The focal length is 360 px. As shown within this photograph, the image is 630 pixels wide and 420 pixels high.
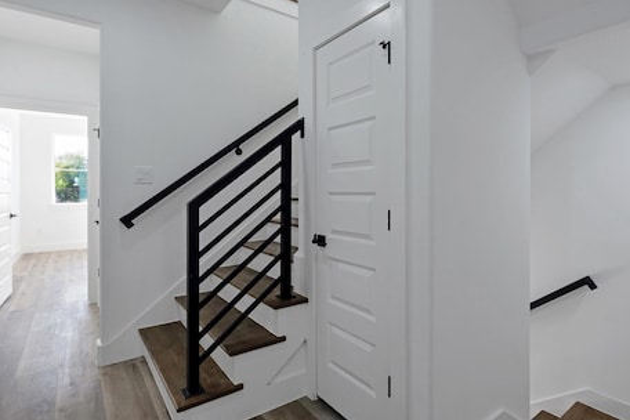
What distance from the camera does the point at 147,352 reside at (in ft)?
7.87

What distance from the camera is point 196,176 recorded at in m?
2.82

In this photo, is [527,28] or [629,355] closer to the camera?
[527,28]

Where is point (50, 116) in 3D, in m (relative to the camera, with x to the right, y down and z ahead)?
(-4.79, -1.72, 6.93)

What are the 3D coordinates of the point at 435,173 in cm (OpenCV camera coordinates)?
(47, -14, 134)

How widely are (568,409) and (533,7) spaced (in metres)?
2.85

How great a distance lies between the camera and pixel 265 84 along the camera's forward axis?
3098mm

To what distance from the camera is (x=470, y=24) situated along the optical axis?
1.44 metres

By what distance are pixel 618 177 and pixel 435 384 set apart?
220 cm

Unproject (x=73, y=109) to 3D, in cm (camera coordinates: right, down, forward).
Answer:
(-243, -103, 385)

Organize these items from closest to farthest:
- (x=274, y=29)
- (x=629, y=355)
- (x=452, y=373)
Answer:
(x=452, y=373), (x=629, y=355), (x=274, y=29)

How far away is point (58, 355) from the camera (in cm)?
269

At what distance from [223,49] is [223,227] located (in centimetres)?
143

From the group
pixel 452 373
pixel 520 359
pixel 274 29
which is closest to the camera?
pixel 452 373

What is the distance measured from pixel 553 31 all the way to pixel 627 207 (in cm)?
163

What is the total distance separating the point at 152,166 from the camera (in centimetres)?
268

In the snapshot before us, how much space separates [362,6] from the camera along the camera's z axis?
1.62m

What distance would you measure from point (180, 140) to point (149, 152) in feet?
0.76

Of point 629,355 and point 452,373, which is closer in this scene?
point 452,373

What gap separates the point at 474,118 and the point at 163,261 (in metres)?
2.31

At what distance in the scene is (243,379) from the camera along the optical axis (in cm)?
186

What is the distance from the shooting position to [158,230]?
272 centimetres

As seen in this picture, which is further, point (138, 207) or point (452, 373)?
point (138, 207)
